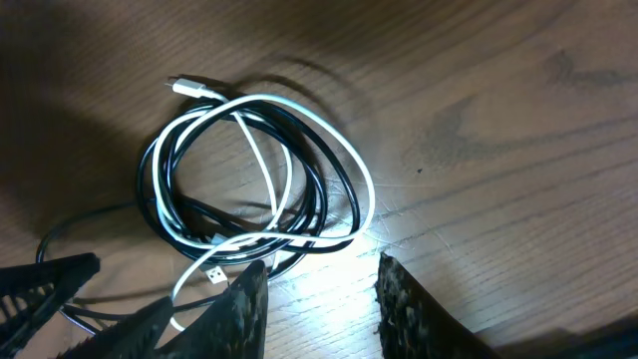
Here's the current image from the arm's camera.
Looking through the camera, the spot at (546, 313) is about 23.1 centimetres away.
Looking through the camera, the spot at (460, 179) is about 20.7 centimetres away.
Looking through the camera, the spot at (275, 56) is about 19.2 centimetres away.
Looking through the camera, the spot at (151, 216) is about 21.3 centimetres away.
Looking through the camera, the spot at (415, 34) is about 18.6 centimetres away.
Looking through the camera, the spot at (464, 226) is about 21.6 centimetres away.
